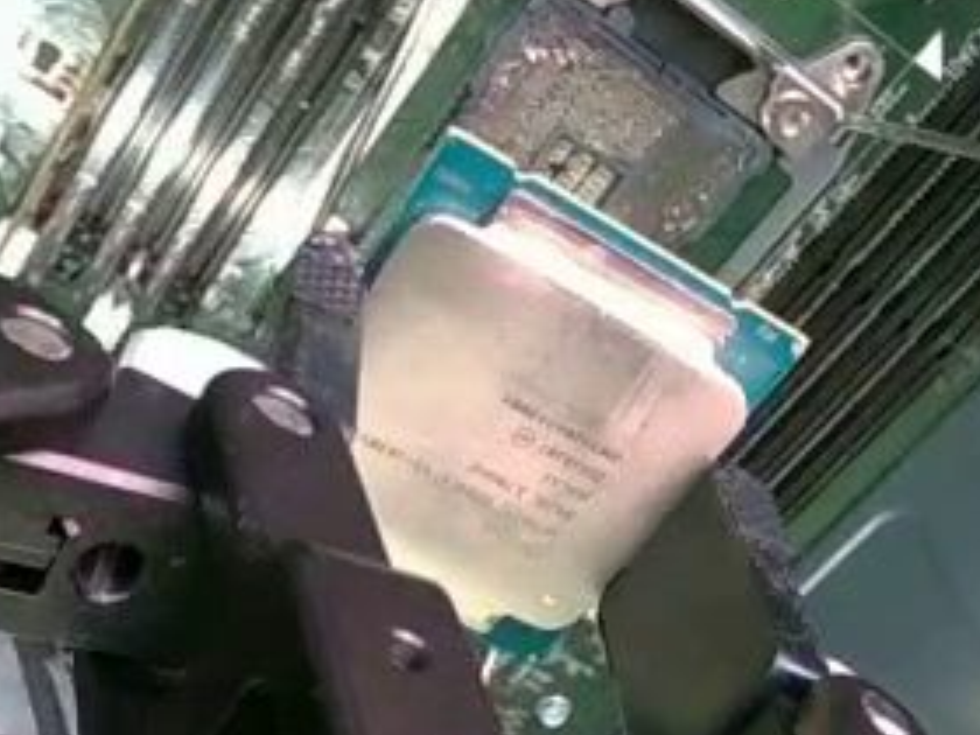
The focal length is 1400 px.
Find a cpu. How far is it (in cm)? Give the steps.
Pixel: (551, 383)
Opposite edges: (362, 307), (670, 502)
Span in pixels = √((670 − 362)² + (502 − 307)²) = 365 px
Physical span ≈ 4.0 cm
Distance = focal length × physical span ÷ span in pixels = 1400 × 4.0 ÷ 365 = 15.3 cm
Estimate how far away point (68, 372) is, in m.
0.103
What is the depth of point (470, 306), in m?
0.139
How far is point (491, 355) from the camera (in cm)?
14.2
